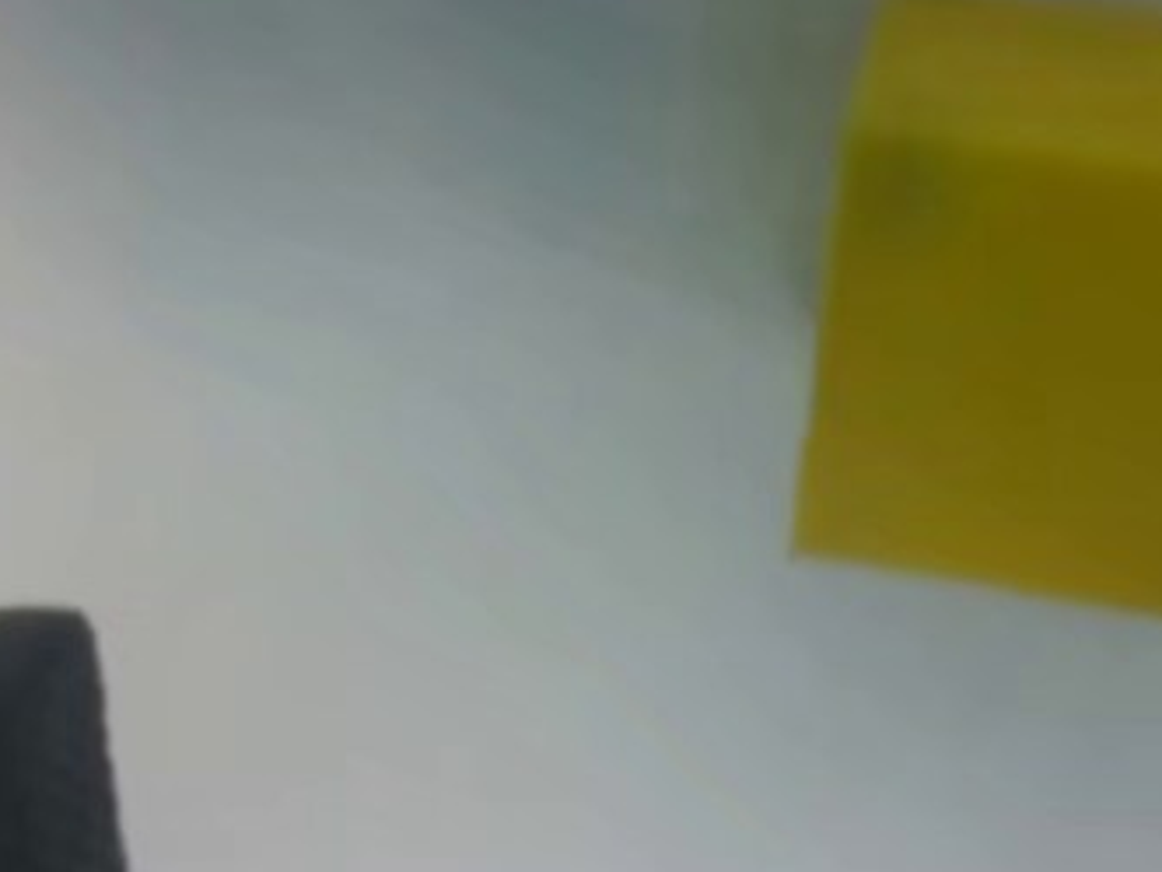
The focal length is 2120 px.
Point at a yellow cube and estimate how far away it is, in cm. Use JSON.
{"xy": [1100, 208], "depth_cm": 16.5}
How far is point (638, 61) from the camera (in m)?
0.206
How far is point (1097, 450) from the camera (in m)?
0.172
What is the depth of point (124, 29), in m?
0.213
